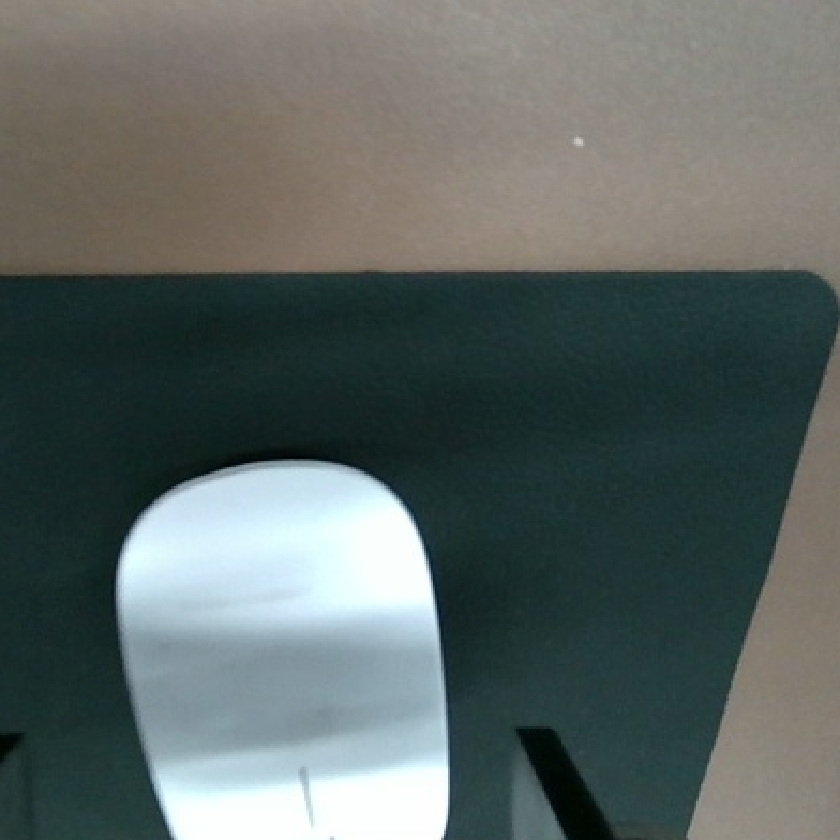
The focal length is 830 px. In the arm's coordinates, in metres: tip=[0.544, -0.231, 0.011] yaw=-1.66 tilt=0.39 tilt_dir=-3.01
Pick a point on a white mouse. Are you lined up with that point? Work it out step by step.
White mouse: pixel (281, 661)
Going straight down, the gripper lands at: (275, 747)
Gap right in the picture: about 0.002 m
Gap up in the picture: about 0.023 m
Picture right, in the arm's axes = (cos(yaw), sin(yaw)) = (cos(-1.66), sin(-1.66)) = (-0.089, -0.996)
Picture up, in the arm's axes = (-sin(yaw), cos(yaw)) = (0.996, -0.089)
Move = gap right * picture right + gap up * picture up = 0.002 * (-0.089, -0.996) + 0.023 * (0.996, -0.089) = (0.023, -0.004) m
Target = tip + move = (0.544, -0.231) + (0.023, -0.004) = (0.567, -0.235) m
Distance to move = sqrt(0.023^2 + (-0.004)^2) = 0.023 m
Lined up (within 0.02 m)? 0.023 >= 0.02, so no
